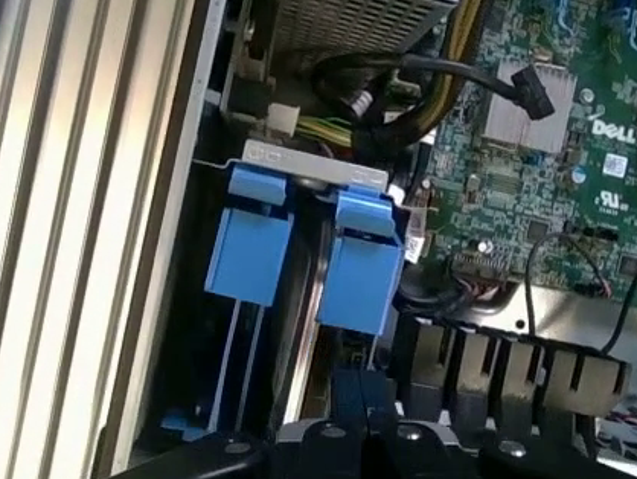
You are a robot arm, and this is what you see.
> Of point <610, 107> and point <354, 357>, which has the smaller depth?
point <354, 357>
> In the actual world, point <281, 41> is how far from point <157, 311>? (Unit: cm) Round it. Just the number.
14
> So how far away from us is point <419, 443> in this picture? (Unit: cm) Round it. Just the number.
11
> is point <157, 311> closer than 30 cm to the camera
Yep
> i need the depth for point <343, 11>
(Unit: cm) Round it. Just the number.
20
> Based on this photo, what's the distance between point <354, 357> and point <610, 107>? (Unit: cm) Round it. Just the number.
24
